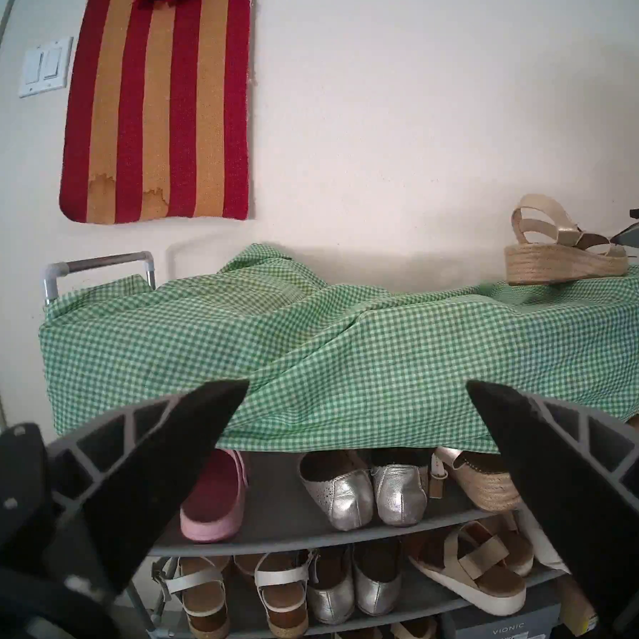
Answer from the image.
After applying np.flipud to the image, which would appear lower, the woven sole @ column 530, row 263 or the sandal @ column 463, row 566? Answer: The woven sole
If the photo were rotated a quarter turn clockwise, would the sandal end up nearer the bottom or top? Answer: Bottom
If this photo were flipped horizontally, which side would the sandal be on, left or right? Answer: Left
